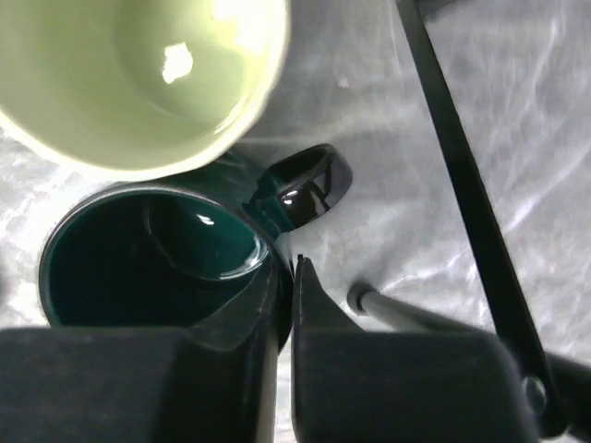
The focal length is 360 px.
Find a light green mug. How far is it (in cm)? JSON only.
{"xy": [122, 89], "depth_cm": 16.4}
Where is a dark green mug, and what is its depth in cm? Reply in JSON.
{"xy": [157, 253], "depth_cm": 17.6}
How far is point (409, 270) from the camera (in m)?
0.223
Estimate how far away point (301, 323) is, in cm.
8.1
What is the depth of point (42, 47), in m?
0.116
